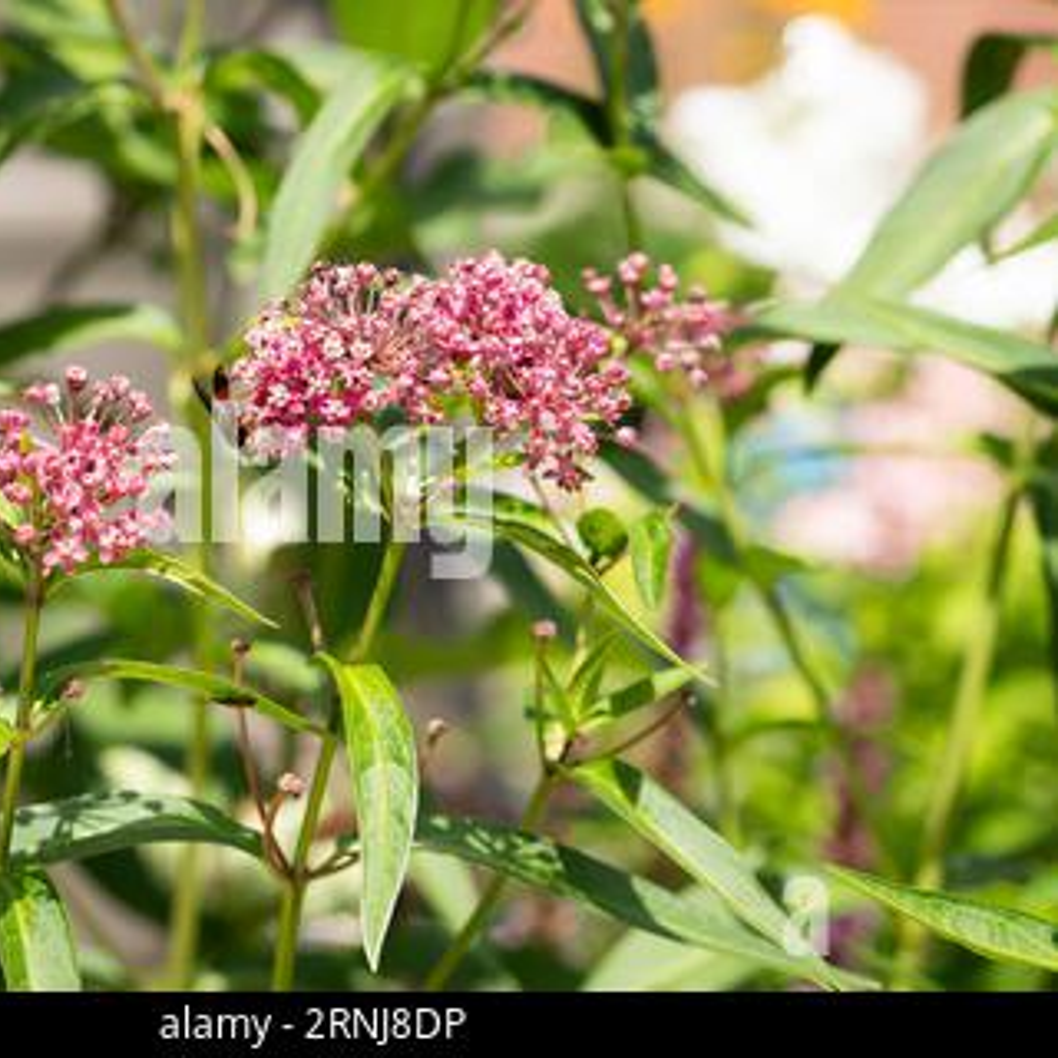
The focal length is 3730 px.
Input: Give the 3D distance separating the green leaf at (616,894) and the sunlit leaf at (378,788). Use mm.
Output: Approx. 103 mm.
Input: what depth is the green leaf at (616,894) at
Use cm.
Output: Approx. 91.6 cm.
